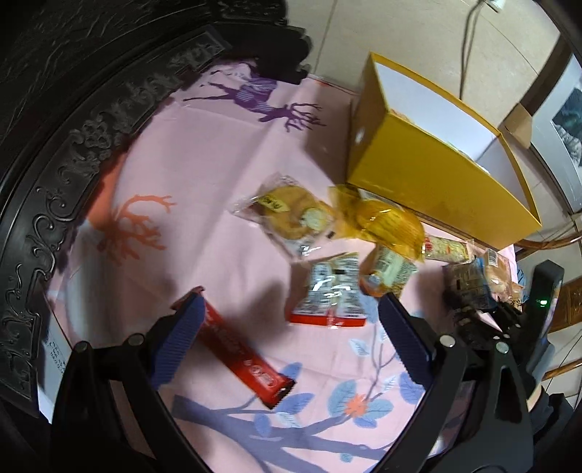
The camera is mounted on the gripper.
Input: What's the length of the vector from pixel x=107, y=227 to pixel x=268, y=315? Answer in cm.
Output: 19.9 centimetres
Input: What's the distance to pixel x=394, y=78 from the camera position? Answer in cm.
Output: 28.7 centimetres
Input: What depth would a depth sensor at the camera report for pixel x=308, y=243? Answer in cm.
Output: 21.6 centimetres
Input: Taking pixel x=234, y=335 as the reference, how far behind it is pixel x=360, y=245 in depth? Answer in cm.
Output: 6.9 centimetres
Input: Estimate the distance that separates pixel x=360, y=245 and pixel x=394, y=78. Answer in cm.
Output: 30.2 centimetres
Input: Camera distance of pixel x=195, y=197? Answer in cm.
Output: 22.7 centimetres
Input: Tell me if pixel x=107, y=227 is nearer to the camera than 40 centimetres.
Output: Yes
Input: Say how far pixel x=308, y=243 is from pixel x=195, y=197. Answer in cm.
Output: 13.1 centimetres
